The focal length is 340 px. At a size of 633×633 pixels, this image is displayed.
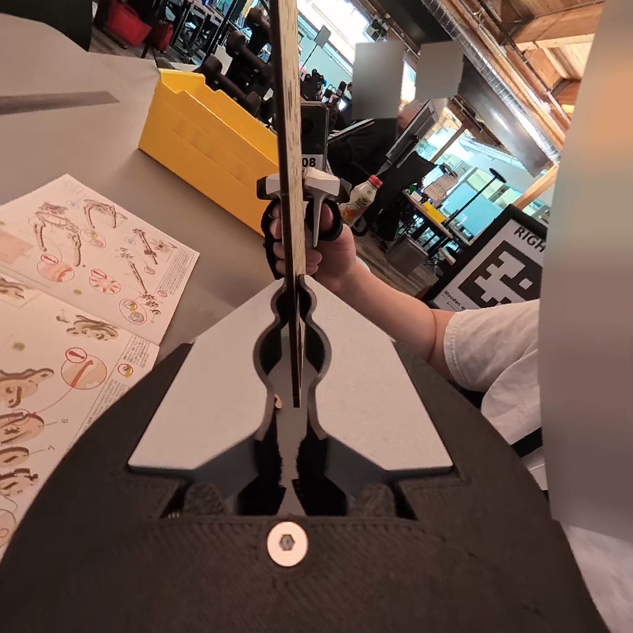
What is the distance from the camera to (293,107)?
0.13m

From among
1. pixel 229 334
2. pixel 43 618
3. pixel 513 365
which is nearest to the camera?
pixel 43 618

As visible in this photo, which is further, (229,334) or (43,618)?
(229,334)

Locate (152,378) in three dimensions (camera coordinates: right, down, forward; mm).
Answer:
(-41, 16, 83)

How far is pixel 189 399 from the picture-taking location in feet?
0.25

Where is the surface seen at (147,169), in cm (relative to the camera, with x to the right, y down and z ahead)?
(-22.2, -19.2, 42.5)

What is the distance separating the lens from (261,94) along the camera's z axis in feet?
3.39

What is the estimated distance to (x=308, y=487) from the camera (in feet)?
0.83

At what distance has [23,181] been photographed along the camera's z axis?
266 millimetres

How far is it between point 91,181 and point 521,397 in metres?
0.52

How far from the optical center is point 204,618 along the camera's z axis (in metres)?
0.04

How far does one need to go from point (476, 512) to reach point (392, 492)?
0.045ft

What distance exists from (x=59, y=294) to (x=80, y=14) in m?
1.05

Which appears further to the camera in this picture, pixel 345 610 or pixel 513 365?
pixel 513 365

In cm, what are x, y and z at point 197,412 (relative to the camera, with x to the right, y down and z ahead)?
(-2.7, 2.1, 7.5)

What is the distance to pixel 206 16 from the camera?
14.984 feet

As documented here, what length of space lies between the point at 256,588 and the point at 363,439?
0.03 meters

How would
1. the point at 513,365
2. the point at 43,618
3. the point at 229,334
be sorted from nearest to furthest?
the point at 43,618, the point at 229,334, the point at 513,365

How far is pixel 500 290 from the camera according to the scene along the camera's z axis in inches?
32.48

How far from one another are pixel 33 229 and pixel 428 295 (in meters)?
0.86

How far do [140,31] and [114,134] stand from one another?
169.88 inches

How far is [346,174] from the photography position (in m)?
2.04

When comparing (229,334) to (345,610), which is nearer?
(345,610)
